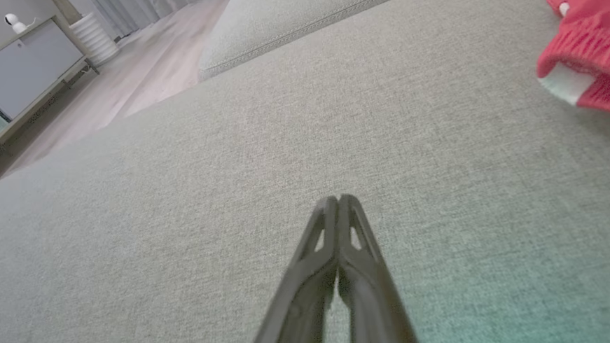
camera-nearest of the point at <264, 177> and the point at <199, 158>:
The point at <264, 177>
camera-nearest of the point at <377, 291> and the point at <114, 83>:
The point at <377, 291>
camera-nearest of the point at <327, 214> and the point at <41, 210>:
The point at <327, 214>
